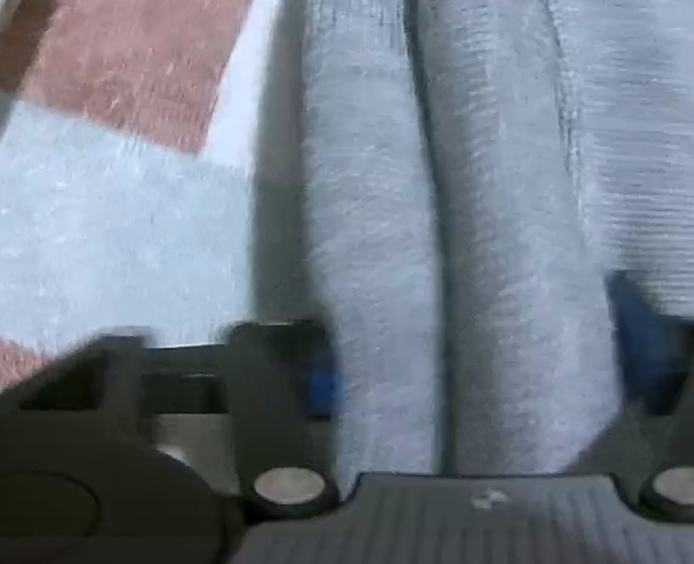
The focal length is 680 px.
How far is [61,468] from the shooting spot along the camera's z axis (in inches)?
2.75

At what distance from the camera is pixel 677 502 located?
58 mm

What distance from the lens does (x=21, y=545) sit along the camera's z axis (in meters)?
0.06

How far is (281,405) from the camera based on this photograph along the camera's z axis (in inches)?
3.35

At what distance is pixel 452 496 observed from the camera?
0.07 meters

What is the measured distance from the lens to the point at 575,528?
0.193ft
